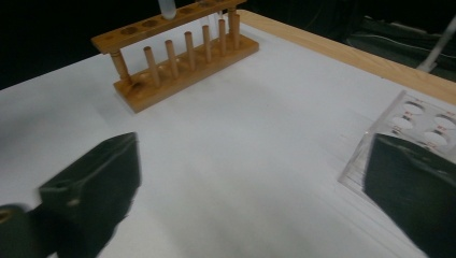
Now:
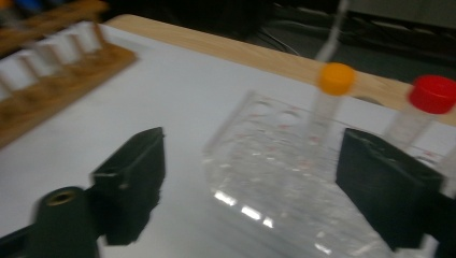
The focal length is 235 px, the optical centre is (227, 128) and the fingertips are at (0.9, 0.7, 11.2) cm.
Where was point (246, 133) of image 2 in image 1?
[404, 128]
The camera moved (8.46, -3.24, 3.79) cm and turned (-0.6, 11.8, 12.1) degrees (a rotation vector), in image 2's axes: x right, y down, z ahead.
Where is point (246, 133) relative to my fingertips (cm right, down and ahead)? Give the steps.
Same point in image 1: (404, 128)
Lens distortion: small
With the camera's turn undone = (404, 128) rotated by (0.6, -11.8, -12.1) degrees = (334, 98)
Parallax in x = 334 − 246 = 88 px
Pixels from centre = 334 − 227 = 107 px
Depth = (focal length × move right − pixels from centre × move ahead) / parallax = (235 × 8.46 − 107 × 3.79) / 88 = (1988.1 − 405.53) / 88 = 1582.57 / 88 = 18.0 cm
Right of the camera = (x − centre x) × depth / focal length = (246 − 227) × 18.0 / 235 = 1.5 cm
Down from the camera = (y − centre y) × depth / focal length = (133 − 128) × 18.0 / 235 = 0.4 cm
From the fingertips = (right, down, depth) − fingertips = (1.5, 0.4, 18.0) − (0.9, 0.7, 11.2) = (0.6, -0.3, 6.8) cm
Would the fingertips close on that exact spot? no
